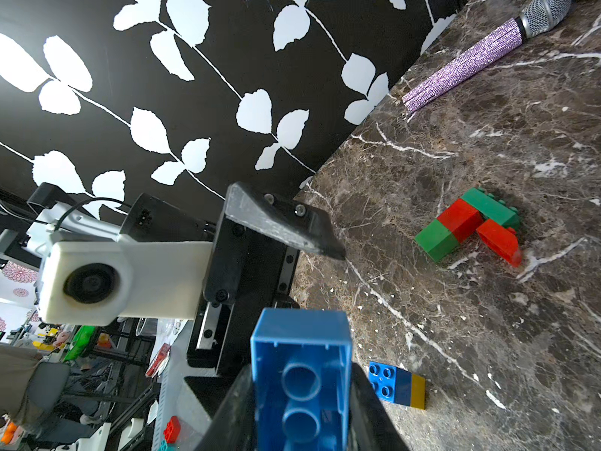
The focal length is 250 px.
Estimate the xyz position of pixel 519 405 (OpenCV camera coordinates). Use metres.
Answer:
(0.211, 0.162, 0.242)

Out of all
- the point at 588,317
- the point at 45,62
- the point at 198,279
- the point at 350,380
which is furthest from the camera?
the point at 45,62

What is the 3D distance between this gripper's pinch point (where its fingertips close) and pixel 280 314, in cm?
2.3

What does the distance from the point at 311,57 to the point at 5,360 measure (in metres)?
2.864

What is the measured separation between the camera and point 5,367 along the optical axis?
1808mm

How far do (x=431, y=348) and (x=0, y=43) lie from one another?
0.852m

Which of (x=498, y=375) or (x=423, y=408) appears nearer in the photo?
(x=498, y=375)

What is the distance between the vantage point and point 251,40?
55.2 cm

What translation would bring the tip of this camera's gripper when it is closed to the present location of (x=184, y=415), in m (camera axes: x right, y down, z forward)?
(-0.065, 0.047, 0.045)

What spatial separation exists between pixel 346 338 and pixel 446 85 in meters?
0.542

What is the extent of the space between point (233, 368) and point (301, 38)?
629 mm

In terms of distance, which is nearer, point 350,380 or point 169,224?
point 350,380

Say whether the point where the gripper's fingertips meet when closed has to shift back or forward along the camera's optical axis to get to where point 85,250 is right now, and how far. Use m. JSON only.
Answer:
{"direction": "forward", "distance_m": 0.025}

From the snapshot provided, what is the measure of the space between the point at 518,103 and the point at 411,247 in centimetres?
25.2

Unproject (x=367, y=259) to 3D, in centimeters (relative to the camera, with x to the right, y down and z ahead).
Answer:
(11.6, 5.6, 44.3)

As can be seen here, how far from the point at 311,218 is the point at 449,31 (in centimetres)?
65.3

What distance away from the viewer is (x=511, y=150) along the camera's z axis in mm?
359

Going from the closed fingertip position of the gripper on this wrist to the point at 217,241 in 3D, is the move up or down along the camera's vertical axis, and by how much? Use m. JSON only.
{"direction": "up", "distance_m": 0.044}

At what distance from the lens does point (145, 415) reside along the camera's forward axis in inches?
28.80

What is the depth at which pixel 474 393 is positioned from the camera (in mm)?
268

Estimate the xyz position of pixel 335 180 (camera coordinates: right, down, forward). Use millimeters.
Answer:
(84, -99, 610)

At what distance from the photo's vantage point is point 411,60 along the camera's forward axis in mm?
657

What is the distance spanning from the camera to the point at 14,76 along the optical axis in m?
0.485

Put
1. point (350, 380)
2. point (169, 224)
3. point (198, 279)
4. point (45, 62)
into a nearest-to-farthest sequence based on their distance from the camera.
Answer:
point (350, 380) < point (198, 279) < point (169, 224) < point (45, 62)

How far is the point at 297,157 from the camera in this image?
28.28 inches

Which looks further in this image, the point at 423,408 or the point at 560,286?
the point at 423,408

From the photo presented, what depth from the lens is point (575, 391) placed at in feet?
0.734
